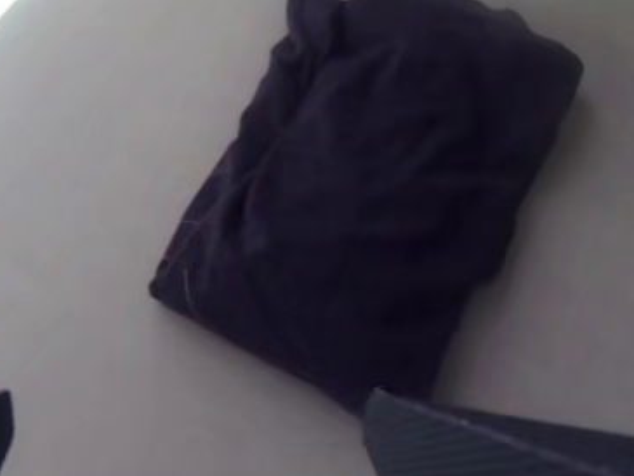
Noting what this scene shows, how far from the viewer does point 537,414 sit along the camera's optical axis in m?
0.360

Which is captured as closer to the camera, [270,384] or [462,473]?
[462,473]

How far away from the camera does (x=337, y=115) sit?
38.9 cm

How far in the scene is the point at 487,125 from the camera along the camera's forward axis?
0.410 m

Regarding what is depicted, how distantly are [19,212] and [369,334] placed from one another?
0.242 meters

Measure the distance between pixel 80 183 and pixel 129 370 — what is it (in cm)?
13.8

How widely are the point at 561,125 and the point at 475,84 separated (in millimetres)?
106

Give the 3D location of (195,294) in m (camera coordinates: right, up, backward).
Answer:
(-0.070, -0.033, -0.340)

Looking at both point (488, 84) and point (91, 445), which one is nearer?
point (91, 445)

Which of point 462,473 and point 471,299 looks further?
point 471,299

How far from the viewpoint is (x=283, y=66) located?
432 millimetres

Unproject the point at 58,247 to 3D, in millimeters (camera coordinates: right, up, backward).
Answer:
(-166, -6, -362)

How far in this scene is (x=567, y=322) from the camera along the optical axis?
393 mm

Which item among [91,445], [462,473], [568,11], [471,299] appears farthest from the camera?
[568,11]

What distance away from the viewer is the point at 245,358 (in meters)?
0.349

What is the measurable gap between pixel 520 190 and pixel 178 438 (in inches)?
10.87

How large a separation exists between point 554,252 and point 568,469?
387 millimetres

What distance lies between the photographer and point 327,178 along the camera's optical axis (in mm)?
364

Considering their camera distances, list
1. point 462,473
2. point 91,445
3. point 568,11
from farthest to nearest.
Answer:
1. point 568,11
2. point 91,445
3. point 462,473

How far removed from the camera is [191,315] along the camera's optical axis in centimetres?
34.4

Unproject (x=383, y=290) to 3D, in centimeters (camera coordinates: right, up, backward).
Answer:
(3.8, -3.0, -33.9)

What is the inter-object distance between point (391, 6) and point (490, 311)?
0.249 meters

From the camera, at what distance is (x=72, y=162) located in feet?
1.283
